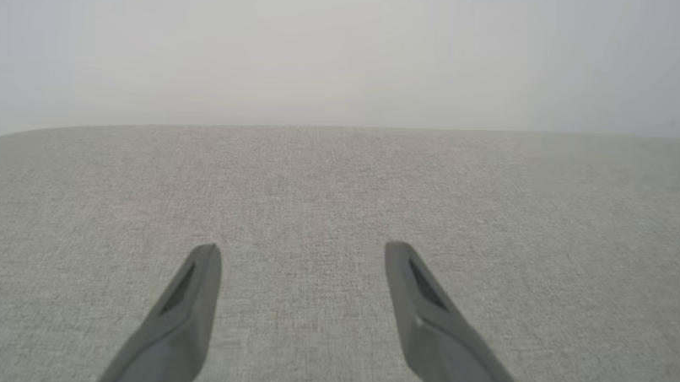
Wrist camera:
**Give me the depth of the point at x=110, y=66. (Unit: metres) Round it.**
That's 0.50m.

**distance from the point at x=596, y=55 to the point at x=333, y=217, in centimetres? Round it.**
That's roughly 50cm.

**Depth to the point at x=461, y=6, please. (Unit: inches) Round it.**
Somewhere near 20in.

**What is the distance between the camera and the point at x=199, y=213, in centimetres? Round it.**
Depth: 26cm.

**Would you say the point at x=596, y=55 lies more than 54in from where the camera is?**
no

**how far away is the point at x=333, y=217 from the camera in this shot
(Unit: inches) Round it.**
10in or so.

